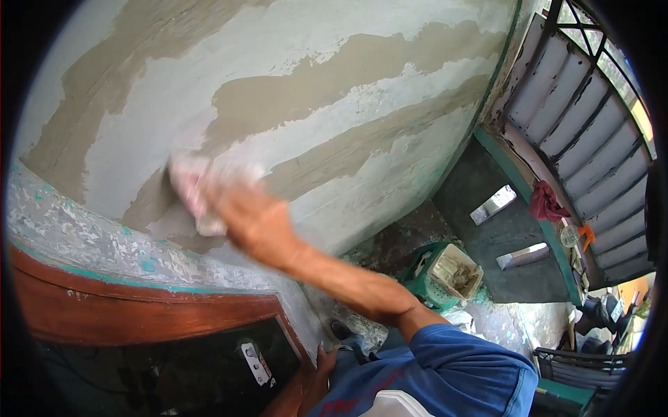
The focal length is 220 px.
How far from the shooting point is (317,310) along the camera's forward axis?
1.40m

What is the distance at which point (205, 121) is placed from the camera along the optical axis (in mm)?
234

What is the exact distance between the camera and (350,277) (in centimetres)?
32.3

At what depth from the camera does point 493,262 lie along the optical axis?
3.665ft

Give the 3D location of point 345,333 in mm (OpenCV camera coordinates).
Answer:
(60, 768, 1210)

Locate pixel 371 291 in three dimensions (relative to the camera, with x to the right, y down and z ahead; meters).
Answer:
(0.058, 0.126, 0.328)

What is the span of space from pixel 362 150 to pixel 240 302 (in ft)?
1.93

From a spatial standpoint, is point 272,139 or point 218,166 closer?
point 218,166

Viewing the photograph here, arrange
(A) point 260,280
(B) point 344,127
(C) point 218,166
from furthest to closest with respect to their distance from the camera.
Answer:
1. (A) point 260,280
2. (B) point 344,127
3. (C) point 218,166

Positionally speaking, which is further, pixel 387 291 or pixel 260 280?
pixel 260 280

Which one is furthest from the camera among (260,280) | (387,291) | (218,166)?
(260,280)

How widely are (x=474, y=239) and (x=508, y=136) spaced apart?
817 mm

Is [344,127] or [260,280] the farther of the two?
[260,280]

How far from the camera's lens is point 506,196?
1111mm

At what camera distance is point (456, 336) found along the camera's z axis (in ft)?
0.76

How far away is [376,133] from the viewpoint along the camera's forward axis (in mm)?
479

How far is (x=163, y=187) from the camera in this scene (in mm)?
266

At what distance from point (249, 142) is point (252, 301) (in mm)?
597

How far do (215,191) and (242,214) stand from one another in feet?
0.17

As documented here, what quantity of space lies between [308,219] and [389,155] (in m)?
0.33

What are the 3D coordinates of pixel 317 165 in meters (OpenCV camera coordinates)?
(-0.040, -0.107, 0.471)

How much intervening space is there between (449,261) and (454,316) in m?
0.53

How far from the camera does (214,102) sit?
0.717 ft
